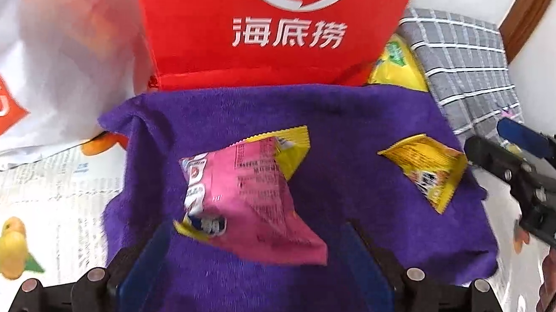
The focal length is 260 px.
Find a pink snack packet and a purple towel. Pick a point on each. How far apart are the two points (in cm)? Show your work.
Pink snack packet: pixel (247, 193), depth ≈ 14.8 cm
Purple towel: pixel (344, 122), depth ≈ 25.7 cm
Offset across the image ≈ 11.2 cm
Depth offset = 25.7 − 14.8 = 10.9 cm
Distance = √(offset across the image² + depth offset²) = √(11.2² + 10.9²) = 15.6 cm
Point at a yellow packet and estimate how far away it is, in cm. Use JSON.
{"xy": [424, 164], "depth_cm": 20.5}
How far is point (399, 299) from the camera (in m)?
0.062
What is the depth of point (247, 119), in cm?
23.8
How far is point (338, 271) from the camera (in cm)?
18.2
